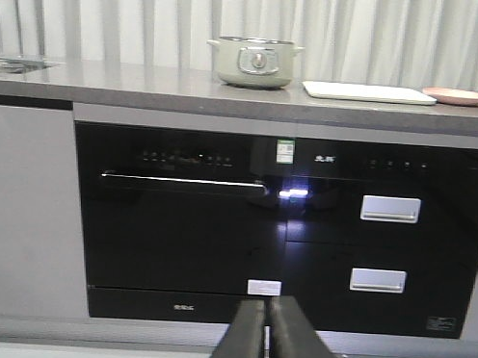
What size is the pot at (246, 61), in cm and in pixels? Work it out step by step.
Actual size ≈ 23.2 cm
Edges: (215, 59), (292, 65)
Size in pixels = √((292 − 215)² + (65 − 59)²) = 77 px
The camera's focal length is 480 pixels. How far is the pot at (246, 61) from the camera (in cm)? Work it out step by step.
Depth = focal length × actual size / size in pixels = 480 × 23.2 / 77 = 144.6 cm
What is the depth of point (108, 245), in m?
1.38
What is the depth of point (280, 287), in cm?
145.3
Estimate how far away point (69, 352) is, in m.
1.49
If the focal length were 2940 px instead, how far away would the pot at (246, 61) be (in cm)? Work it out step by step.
Depth = focal length × actual size / size in pixels = 2940 × 23.2 / 77 = 885.8 cm
